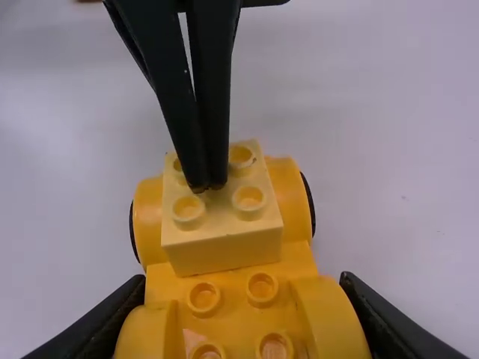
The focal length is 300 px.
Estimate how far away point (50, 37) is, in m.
0.28
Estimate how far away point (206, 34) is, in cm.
6.2
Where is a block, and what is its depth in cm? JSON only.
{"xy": [227, 228], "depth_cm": 7.7}
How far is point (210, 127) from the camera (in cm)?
6.8
